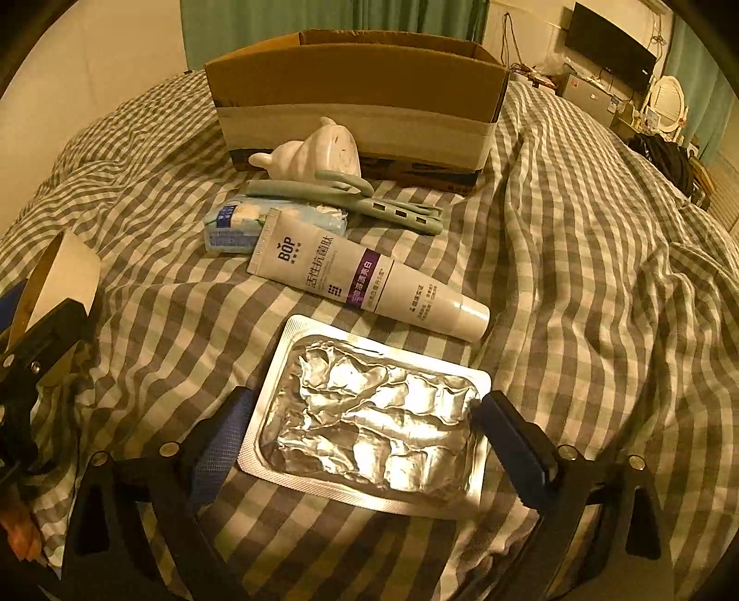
So how far away from us is the blue-grey clip at (350, 198) in this picture? I need it in centimetres.
15.1cm
From where this photo was taken, how far away is the tissue pack at (235, 227)? I need it in centimetres.
12.6cm
How far is the cardboard box at (355, 93) from the foil blister pack at (369, 421)? I need it in centimetres.
18.7cm
Of the white figurine at (309, 154) and the point at (587, 326), which has the smaller depth?
The point at (587, 326)
Which is closer: the toothpaste tube at (364, 282), the cardboard box at (355, 93)?
The toothpaste tube
Distance, the tissue pack at (235, 227) to the blue-grey clip at (350, 198)? I need it in centimetres.
6.5cm
Estimate depth: the point at (345, 293). I need it in centimetres.
12.6cm
Camera distance of the foil blister pack at (369, 421)? I need it in centimetres.
10.2cm
